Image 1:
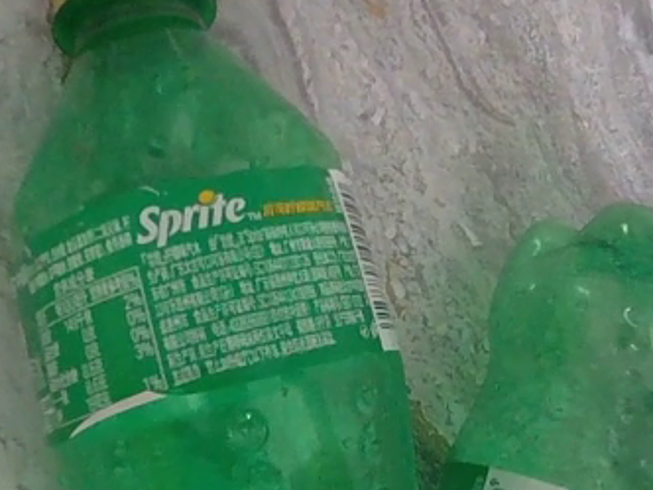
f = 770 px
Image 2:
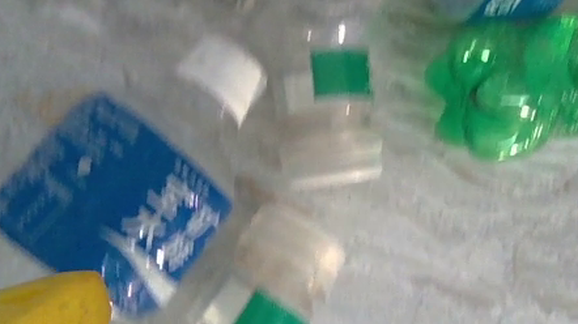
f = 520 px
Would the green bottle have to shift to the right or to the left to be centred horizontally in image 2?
left
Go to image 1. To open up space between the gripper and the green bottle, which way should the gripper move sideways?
right
